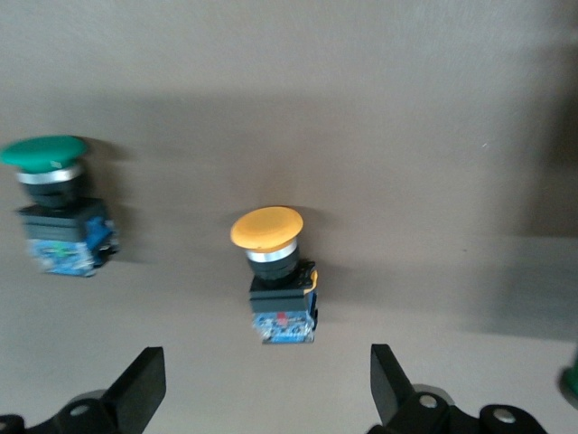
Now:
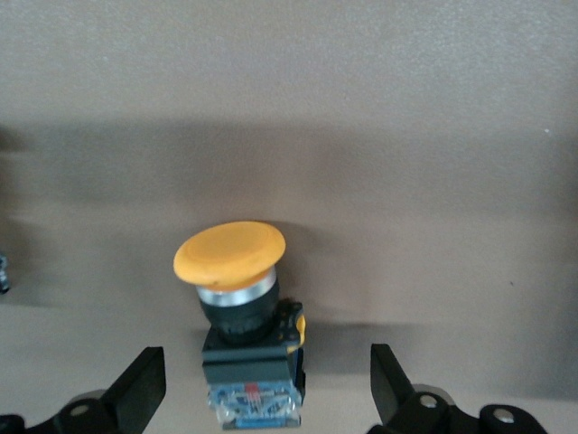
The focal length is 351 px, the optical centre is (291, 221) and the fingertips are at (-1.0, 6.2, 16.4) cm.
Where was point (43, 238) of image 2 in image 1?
[141, 216]
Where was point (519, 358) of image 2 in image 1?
[474, 305]
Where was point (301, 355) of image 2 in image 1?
[315, 298]
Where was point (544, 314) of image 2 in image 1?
[490, 272]
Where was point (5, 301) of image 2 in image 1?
[114, 259]
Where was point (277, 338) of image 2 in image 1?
[297, 284]
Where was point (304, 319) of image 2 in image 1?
[316, 273]
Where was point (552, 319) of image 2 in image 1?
[496, 276]
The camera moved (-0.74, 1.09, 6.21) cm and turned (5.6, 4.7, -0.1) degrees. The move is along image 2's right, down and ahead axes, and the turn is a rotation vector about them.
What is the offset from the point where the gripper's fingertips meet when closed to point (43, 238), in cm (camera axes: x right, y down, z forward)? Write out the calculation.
In image 1: (141, 216)
Lens distortion: small
Corrected for the turn = (141, 216) rotated by (-5.6, -4.7, 0.1) degrees = (105, 251)
Shift in x = 105 − 43 = 62 px
Pixels from centre = 105 − 291 = -186 px
Depth = (focal length × move right − pixels from centre × move ahead) ÷ shift = (351 × (-0.74) − (-186) × 6.21) ÷ 62 = (-259.74 − (-1155.06)) ÷ 62 = 895.32 ÷ 62 = 14.4 cm
Right of the camera ≈ -10.3 cm
Down from the camera ≈ 0.7 cm
From the fingertips = (right, down, depth) − fingertips = (-10.3, 0.7, 14.4) − (-1.0, 6.2, 16.4) = (-9.3, -5.5, -2.0) cm
Would closing now pinch that exact spot? no
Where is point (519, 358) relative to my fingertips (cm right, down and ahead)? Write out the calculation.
In image 1: (474, 305)
Lens distortion: small
Corrected for the turn = (474, 305) rotated by (-5.6, -4.7, 0.1) degrees = (443, 339)
Shift in x = 443 − 519 = -76 px
Pixels from centre = 443 − 291 = 152 px
Depth = (focal length × move right − pixels from centre × move ahead) ÷ shift = (351 × (-0.74) − 152 × 6.21) ÷ (-76) = (-259.74 − 943.92) ÷ (-76) = -1203.66 ÷ (-76) = 15.8 cm
Right of the camera ≈ 10.4 cm
Down from the camera ≈ 6.3 cm
From the fingertips = (right, down, depth) − fingertips = (10.4, 6.3, 15.8) − (-1.0, 6.2, 16.4) = (11.4, 0.1, -0.6) cm
Would closing now pinch that exact spot? no
